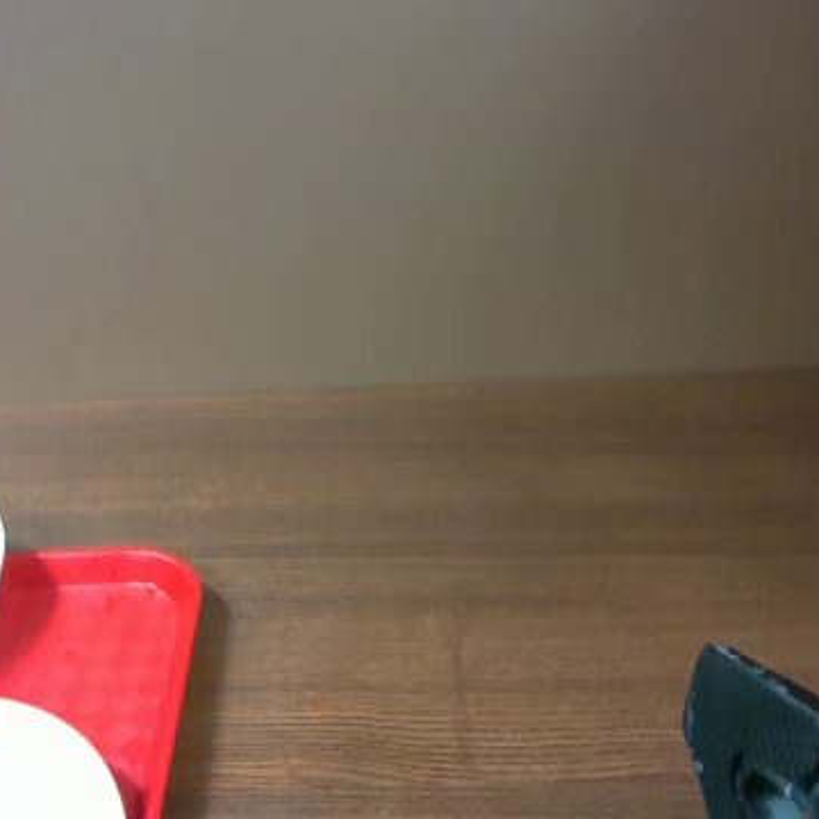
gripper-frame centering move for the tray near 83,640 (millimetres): left by 124, down by 184
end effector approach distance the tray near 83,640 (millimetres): 209
